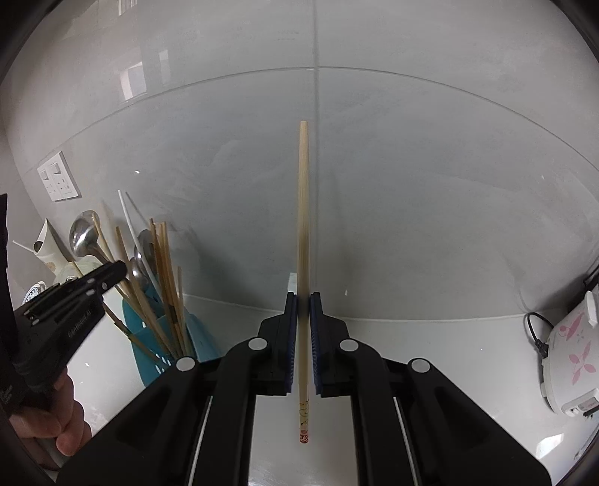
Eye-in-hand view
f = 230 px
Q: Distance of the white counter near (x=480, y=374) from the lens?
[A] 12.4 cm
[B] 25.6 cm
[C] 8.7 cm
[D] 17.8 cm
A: [B]
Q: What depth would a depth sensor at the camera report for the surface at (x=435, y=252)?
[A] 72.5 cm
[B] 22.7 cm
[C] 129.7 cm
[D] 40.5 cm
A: [B]
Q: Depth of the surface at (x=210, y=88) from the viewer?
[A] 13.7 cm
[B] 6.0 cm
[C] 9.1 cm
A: [A]
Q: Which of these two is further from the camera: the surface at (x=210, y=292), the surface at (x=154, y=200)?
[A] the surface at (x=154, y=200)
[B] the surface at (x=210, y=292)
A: [B]
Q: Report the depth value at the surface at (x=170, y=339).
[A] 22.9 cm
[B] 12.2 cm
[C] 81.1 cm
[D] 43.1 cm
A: [A]
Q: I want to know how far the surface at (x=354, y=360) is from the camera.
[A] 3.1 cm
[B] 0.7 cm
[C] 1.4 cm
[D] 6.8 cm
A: [D]
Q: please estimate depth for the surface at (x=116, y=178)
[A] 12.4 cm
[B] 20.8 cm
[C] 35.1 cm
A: [B]
